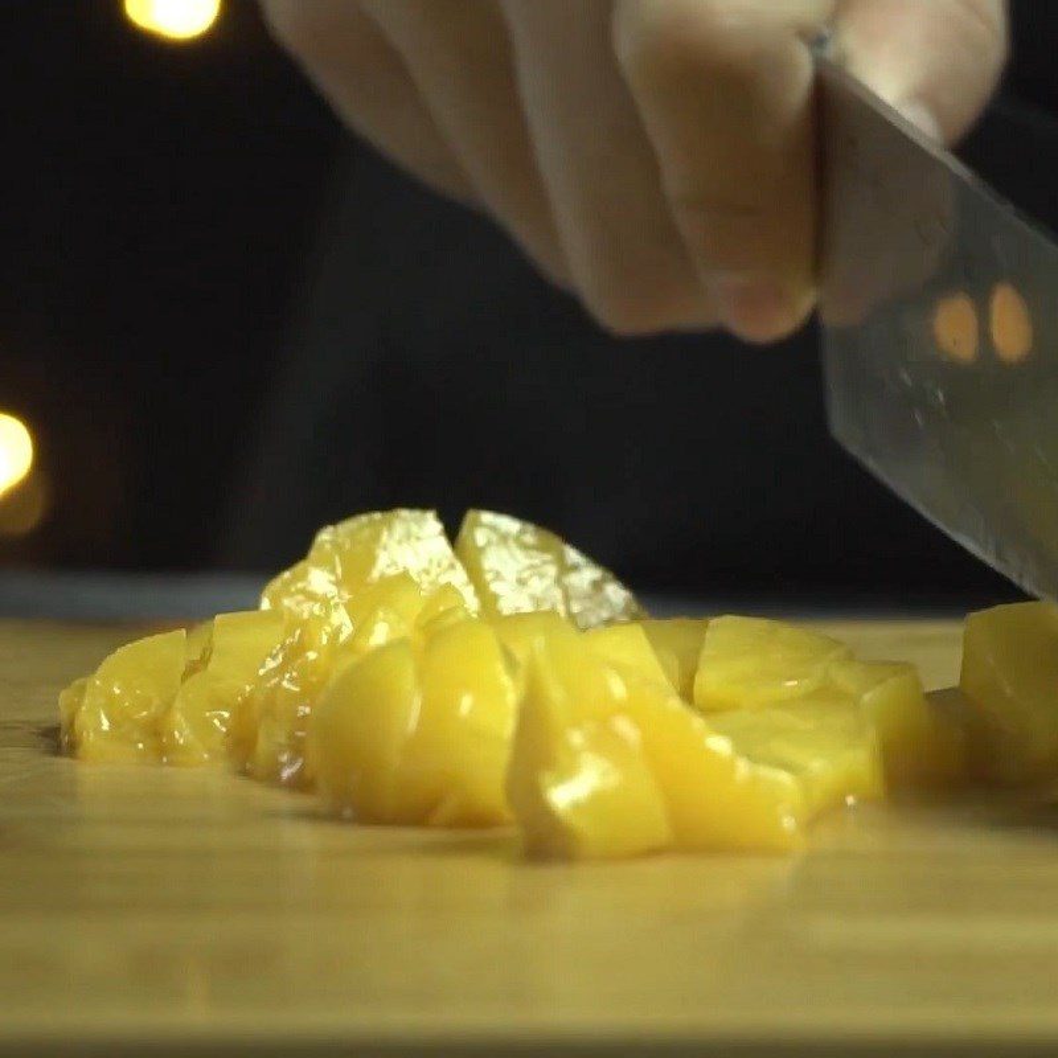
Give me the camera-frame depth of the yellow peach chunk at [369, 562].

about 0.366 m

